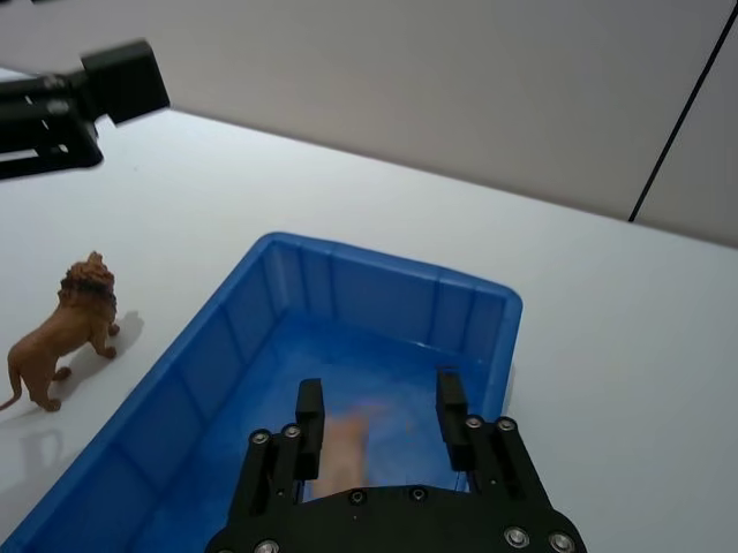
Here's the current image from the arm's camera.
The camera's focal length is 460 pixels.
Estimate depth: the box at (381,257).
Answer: 301 millimeters
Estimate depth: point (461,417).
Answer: 153 millimeters
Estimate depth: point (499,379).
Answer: 239 millimeters
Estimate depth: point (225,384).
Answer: 298 millimeters
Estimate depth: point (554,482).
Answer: 270 millimeters
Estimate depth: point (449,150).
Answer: 497 millimeters
